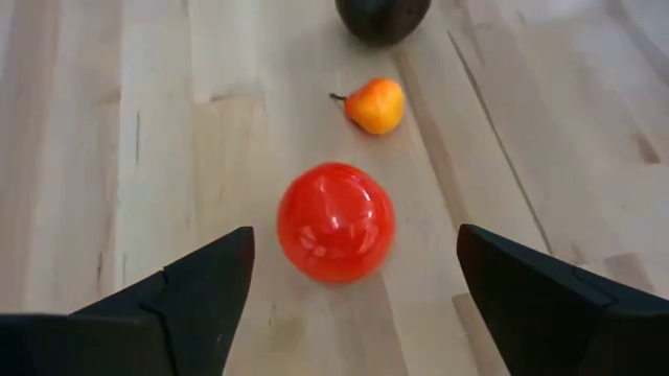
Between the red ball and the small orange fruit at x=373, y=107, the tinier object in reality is the small orange fruit.
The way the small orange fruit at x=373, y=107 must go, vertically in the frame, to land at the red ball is down.
